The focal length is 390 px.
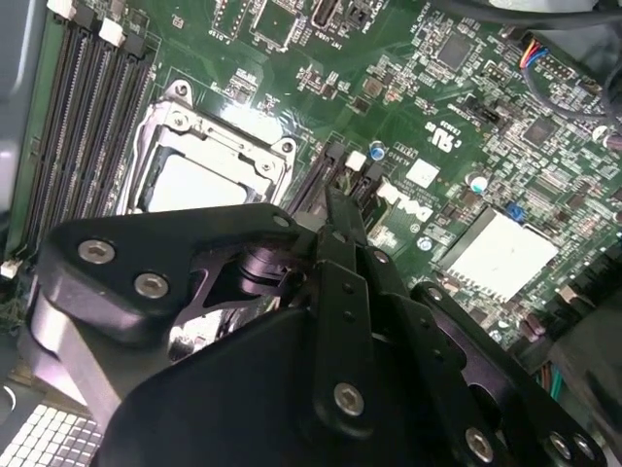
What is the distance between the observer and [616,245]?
21.2 centimetres

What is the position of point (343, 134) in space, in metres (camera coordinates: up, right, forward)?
(0.047, 0.017, 0.187)

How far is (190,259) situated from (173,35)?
0.426 ft

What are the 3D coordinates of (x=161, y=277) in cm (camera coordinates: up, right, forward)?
(-0.9, -2.8, 7.4)

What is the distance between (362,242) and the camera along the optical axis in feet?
0.449

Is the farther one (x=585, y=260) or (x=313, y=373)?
(x=585, y=260)

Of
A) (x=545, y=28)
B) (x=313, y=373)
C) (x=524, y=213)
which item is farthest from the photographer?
(x=524, y=213)

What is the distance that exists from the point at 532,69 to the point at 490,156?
42mm

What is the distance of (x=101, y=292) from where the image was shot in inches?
2.55

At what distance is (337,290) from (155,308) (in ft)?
0.140

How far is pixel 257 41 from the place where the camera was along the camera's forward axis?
0.168 metres

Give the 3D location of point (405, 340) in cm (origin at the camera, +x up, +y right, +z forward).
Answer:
(-2.5, 2.2, 8.9)

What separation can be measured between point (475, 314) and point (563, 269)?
56mm

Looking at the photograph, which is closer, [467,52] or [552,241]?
[467,52]

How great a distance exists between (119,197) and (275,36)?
0.386 ft

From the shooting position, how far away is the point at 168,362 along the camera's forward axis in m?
0.069

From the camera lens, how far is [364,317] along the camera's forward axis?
0.087 m

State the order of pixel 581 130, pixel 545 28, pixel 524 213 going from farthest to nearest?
pixel 524 213 → pixel 581 130 → pixel 545 28

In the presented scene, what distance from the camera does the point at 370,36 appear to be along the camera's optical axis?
0.166m

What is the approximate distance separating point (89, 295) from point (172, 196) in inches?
5.55

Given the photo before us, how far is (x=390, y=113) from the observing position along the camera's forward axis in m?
0.182

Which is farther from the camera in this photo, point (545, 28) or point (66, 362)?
point (545, 28)

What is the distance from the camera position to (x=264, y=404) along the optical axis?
0.207ft
